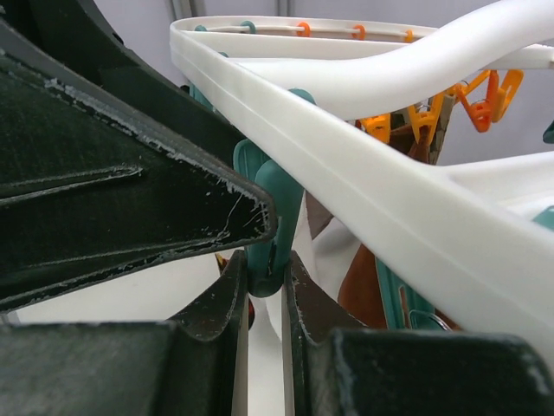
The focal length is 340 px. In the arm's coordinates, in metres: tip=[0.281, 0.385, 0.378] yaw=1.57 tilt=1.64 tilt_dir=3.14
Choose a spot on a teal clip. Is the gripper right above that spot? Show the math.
Teal clip: at (268, 257)
Spot straight below the gripper: (268, 256)
Error right in the image ≈ 0.001 m
Error up in the image ≈ -0.016 m
Image right, in the arm's axes = (cos(yaw), sin(yaw)) = (cos(1.57), sin(1.57)) = (0.001, 1.000)
Image up, in the arm's axes = (-sin(yaw), cos(yaw)) = (-1.000, 0.001)
Move = error right · image right + error up · image up = 0.001 · (0.001, 1.000) + (-0.016) · (-1.000, 0.001) = (0.016, 0.001) m
Goal = tip + move = (0.281, 0.385) + (0.016, 0.001) = (0.297, 0.386) m
Length of the move = √(0.016² + 0.001²) = 0.016 m
Lined up (within 0.02 m)? 0.016 < 0.02, so yes
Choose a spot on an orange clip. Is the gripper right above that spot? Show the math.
Orange clip: at (421, 119)
Spot straight below the gripper: (268, 256)
Error right in the image ≈ 0.130 m
Error up in the image ≈ 0.167 m
Image right, in the arm's axes = (cos(yaw), sin(yaw)) = (cos(1.57), sin(1.57)) = (0.001, 1.000)
Image up, in the arm's axes = (-sin(yaw), cos(yaw)) = (-1.000, 0.001)
Move = error right · image right + error up · image up = 0.130 · (0.001, 1.000) + 0.167 · (-1.000, 0.001) = (-0.167, 0.130) m
Goal = tip + move = (0.281, 0.385) + (-0.167, 0.130) = (0.114, 0.515) m
Length of the move = √((-0.167)² + 0.130²) = 0.212 m
Lined up (within 0.02 m)? 0.212 ≥ 0.02, so no
